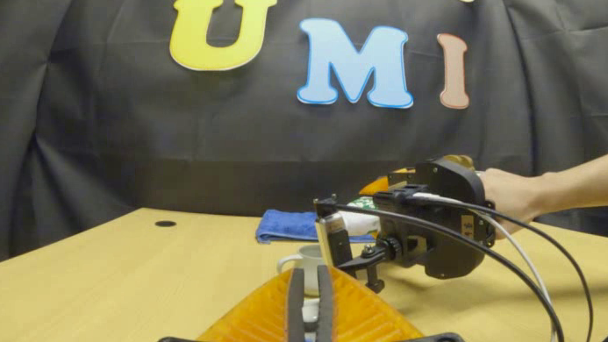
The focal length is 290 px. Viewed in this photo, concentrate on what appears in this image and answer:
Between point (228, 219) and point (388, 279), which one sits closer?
point (388, 279)

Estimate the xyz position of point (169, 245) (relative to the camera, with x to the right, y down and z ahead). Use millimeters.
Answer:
(-286, 189, 535)

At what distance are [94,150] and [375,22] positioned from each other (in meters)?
1.090

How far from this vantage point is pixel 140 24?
72.5cm

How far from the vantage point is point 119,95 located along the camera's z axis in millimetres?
733

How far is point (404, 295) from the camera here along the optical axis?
371mm

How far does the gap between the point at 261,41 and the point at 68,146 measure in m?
0.778

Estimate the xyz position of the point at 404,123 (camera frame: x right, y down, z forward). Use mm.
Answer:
(330, -174, 867)

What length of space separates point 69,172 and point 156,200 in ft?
1.155

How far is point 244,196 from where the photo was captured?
0.841 m

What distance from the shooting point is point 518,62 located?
0.826 meters

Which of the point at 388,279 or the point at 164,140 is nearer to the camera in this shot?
the point at 388,279

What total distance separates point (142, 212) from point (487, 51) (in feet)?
4.830

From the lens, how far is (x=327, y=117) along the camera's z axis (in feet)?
2.740

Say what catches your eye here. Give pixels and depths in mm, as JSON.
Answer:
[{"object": "blue cloth", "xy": [290, 226], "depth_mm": 667}, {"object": "teapot", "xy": [304, 260], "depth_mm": 391}]

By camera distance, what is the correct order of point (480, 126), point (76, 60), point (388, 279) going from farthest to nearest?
1. point (480, 126)
2. point (76, 60)
3. point (388, 279)

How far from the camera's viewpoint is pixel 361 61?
833mm

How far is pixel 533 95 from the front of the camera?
0.784 meters
